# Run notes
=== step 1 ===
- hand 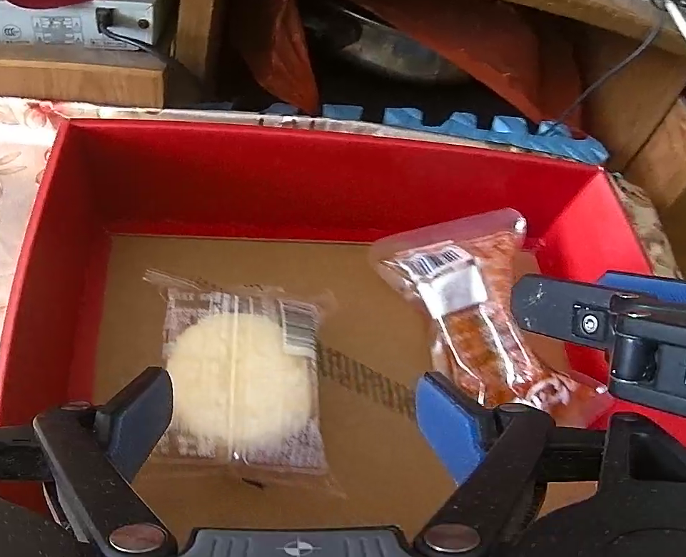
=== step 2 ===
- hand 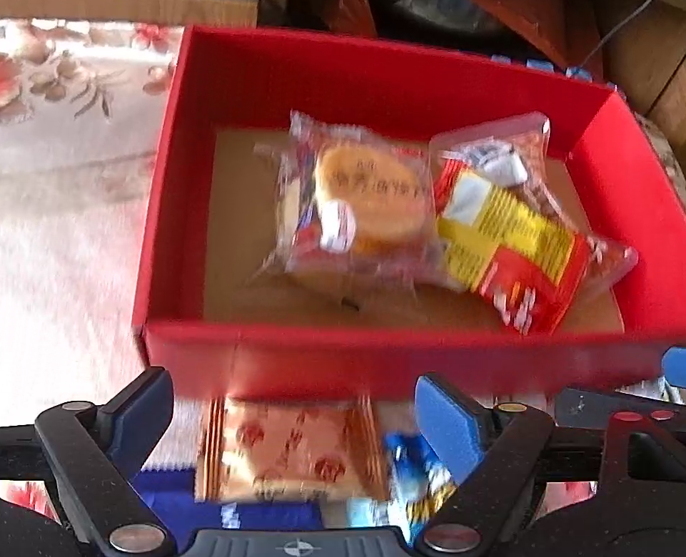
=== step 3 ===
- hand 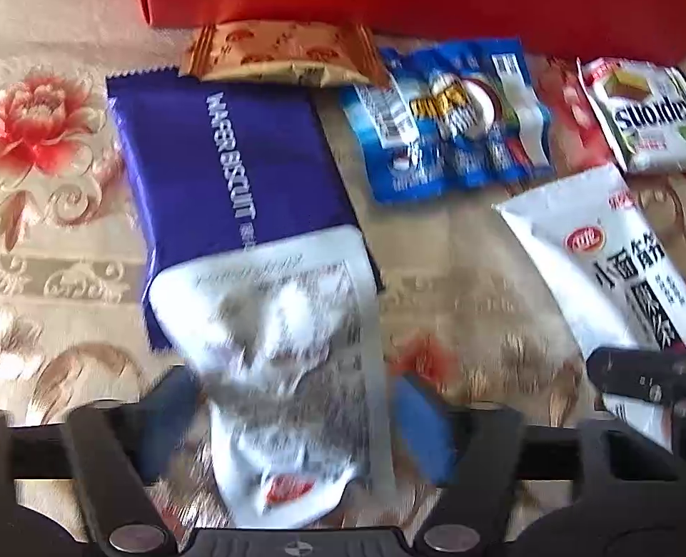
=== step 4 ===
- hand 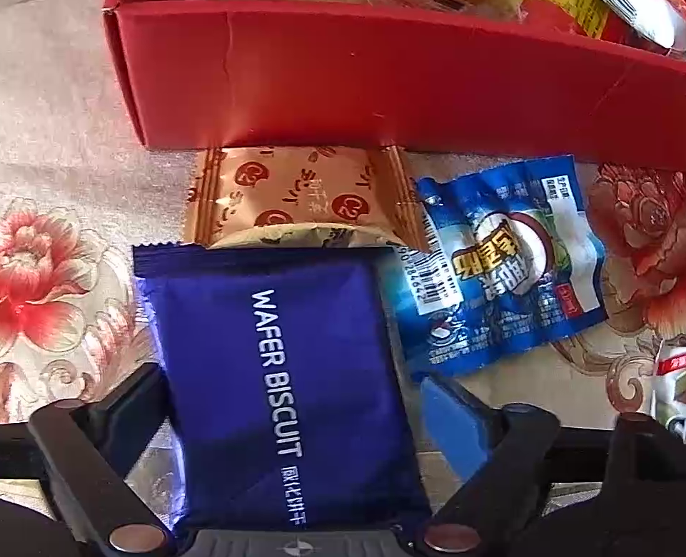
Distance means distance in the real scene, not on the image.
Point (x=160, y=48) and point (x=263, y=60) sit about 3.1 cm from each other.
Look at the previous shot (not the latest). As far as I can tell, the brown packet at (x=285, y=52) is 18.6 cm from the camera.
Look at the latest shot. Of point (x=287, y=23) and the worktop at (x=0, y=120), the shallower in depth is point (x=287, y=23).
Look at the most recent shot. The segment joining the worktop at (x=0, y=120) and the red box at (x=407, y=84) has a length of 16.1 cm.
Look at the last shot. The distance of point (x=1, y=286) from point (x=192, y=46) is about 10.3 cm.
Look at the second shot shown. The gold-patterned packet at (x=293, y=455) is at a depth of 20.5 cm.
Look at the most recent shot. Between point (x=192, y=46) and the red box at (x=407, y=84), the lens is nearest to point (x=192, y=46).
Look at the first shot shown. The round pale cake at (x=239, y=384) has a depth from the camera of 18.8 cm.
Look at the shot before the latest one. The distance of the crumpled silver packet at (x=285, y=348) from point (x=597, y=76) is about 19.9 cm.
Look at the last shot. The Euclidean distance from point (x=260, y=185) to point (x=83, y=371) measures 8.3 cm.
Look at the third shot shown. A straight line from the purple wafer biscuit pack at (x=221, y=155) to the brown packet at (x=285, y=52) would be 4.9 cm long.
